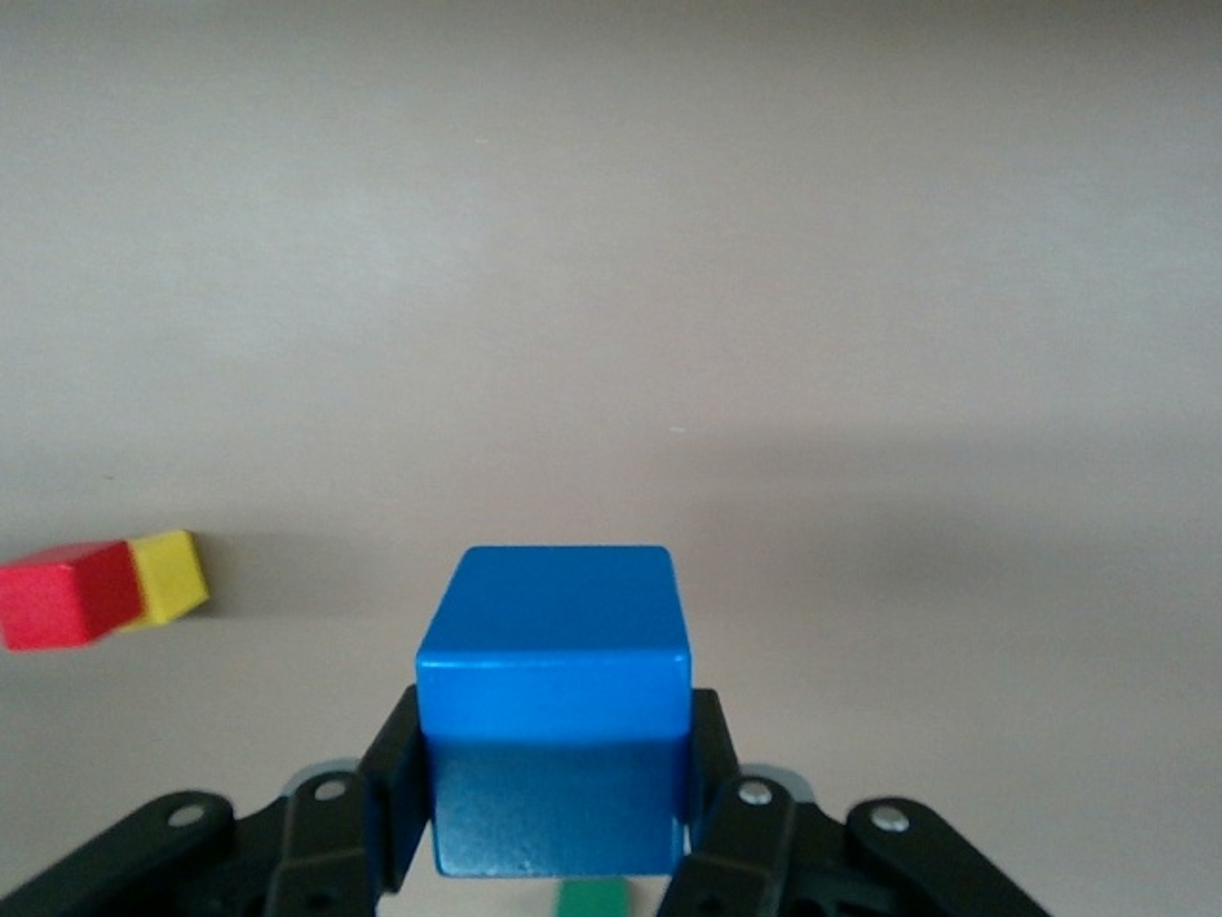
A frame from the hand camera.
which one is more distant the blue block near x=554, y=719 or the yellow cube
A. the blue block B. the yellow cube
B
From this photo, how wide is the blue block near x=554, y=719?
A. 3.4 inches B. 1.9 inches
B
For the log: distance between the red block near x=67, y=595 and the blue block near x=554, y=719?
A. 15.6 inches B. 4.6 inches C. 8.5 inches
A
